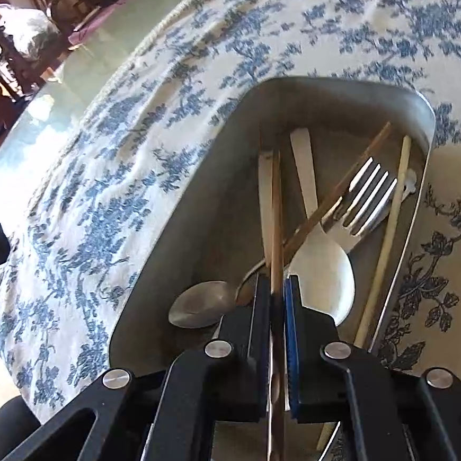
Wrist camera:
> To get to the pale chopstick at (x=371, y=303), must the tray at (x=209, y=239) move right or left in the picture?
right
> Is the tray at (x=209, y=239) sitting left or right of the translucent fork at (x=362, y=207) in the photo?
left
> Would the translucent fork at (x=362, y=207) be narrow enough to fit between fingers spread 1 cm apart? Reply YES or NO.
NO
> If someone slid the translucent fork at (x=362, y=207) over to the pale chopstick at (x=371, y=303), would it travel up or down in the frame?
down
